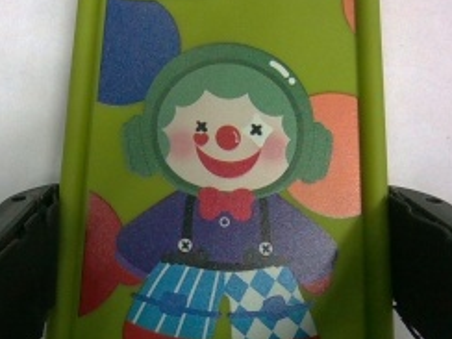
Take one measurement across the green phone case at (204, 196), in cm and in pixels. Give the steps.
Physical size: about 6.8 cm
Opposite edges: (62, 196), (384, 196)
Size in pixels = 384 - 62 = 322 px
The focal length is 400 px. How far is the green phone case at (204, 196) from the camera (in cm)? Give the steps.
Depth = focal length * physical size / size in pixels = 400 * 6.8 / 322 = 8.4 cm
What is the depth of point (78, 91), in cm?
8.8
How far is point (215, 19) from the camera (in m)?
0.093
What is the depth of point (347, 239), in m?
0.084
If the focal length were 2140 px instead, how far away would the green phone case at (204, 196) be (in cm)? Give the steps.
Depth = focal length * physical size / size in pixels = 2140 * 6.8 / 322 = 45.2 cm
